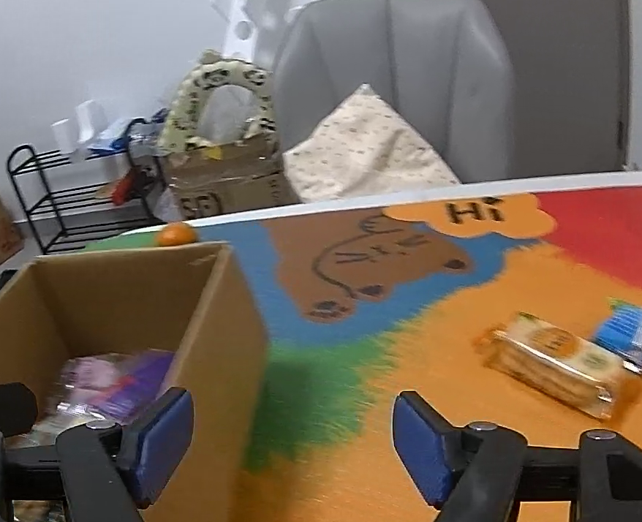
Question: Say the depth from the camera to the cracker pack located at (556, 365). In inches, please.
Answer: about 12 in

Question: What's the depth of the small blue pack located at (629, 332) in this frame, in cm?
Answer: about 30 cm

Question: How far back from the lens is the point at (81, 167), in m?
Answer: about 2.18 m

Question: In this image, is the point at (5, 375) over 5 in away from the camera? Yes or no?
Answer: yes

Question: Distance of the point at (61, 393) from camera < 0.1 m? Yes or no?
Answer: no

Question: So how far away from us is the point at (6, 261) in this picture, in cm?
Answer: about 230 cm

